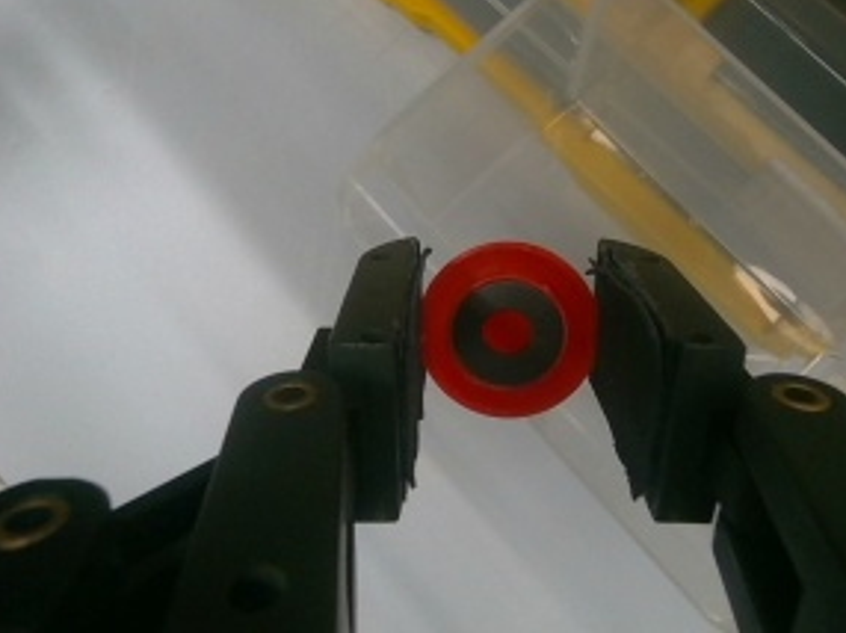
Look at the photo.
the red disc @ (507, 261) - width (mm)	24
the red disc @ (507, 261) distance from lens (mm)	89
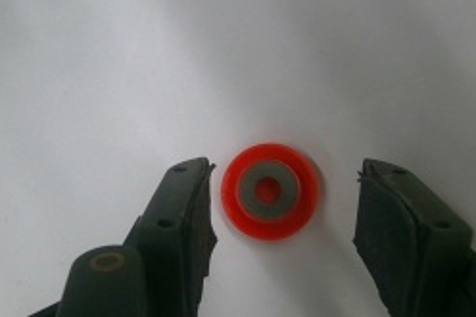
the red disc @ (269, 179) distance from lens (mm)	127
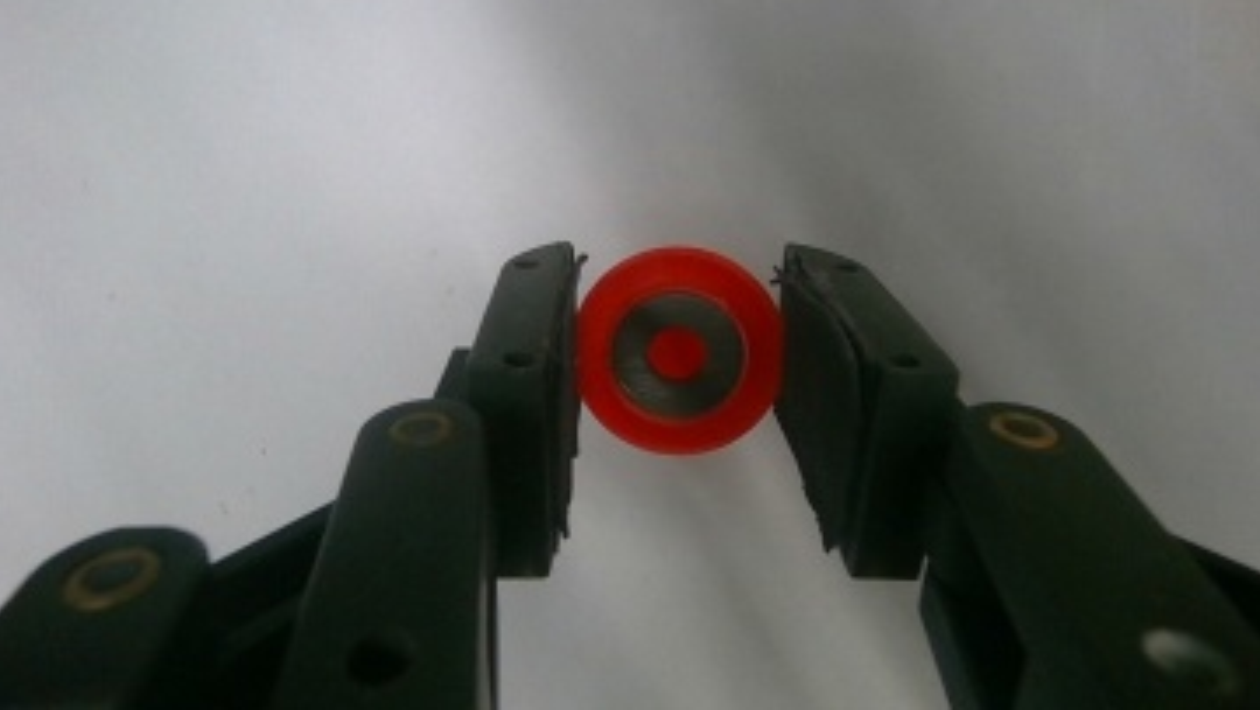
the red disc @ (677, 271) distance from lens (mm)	87
